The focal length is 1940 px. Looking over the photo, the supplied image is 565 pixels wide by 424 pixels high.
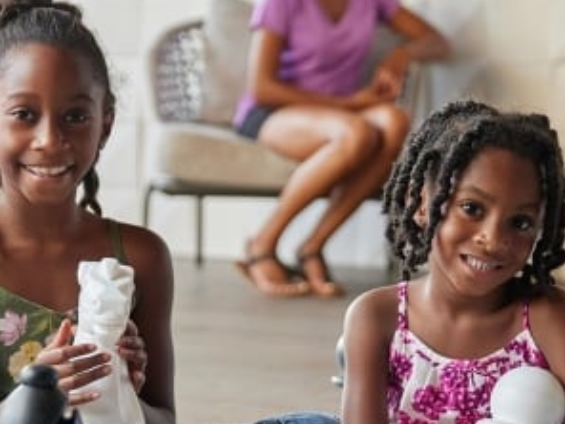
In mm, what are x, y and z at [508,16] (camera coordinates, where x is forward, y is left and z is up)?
(6338, -732, 632)

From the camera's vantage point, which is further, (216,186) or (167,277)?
(216,186)

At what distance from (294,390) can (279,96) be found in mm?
2184

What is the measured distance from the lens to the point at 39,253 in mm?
2328

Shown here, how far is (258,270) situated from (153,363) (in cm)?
356

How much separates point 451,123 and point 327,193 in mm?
3679

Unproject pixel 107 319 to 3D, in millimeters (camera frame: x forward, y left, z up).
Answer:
(2055, 186, -115)

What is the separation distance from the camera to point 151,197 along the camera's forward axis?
23.0 ft

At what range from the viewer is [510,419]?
80.8 inches

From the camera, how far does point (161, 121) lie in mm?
6369

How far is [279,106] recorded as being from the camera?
6.01 meters

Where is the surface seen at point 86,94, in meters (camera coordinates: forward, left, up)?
(2.24, 0.23, 0.14)

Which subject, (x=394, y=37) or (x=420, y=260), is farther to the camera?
(x=394, y=37)

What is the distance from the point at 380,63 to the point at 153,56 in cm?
76

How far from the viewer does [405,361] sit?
7.33 feet

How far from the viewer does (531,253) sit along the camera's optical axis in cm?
223

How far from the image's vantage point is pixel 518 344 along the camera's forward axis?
2.22 meters

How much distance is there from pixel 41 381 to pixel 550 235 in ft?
2.67

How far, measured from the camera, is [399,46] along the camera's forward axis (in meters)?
6.17

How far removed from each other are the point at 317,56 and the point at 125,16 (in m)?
1.16

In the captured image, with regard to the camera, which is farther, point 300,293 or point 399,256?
point 300,293
